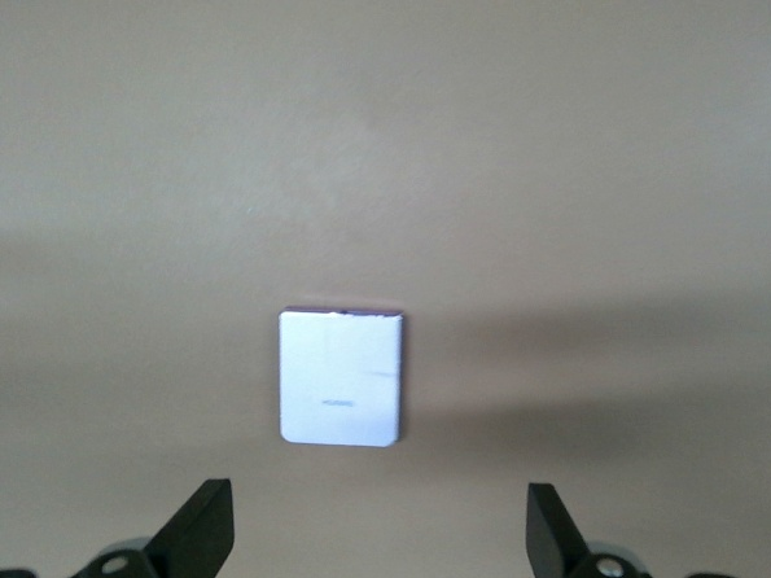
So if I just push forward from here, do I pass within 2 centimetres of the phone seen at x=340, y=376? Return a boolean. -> False
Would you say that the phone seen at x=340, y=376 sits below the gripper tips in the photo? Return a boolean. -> False
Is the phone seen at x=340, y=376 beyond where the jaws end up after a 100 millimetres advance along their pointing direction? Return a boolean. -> True
